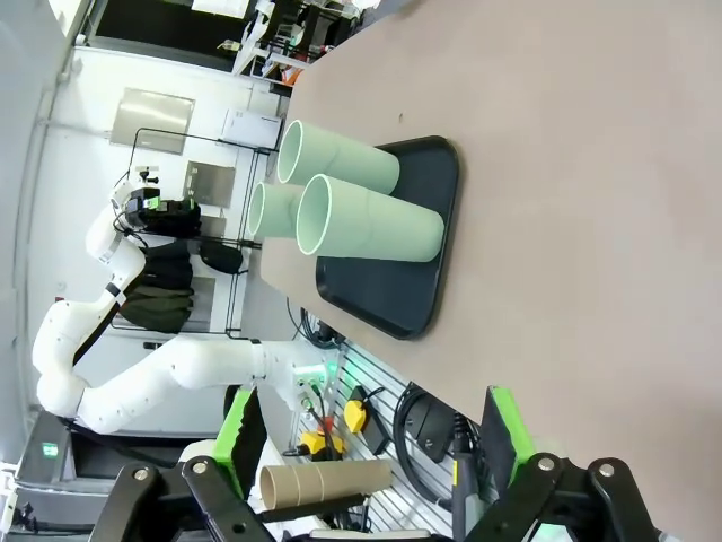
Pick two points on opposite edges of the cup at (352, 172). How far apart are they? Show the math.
Physical size ≈ 17.3 cm
Endpoints: (280, 148), (394, 186)
Size in pixels = √((394 - 280)² + (186 - 148)²) = 120 px
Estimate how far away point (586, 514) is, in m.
0.09
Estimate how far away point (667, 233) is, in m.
0.25
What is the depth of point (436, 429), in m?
0.65
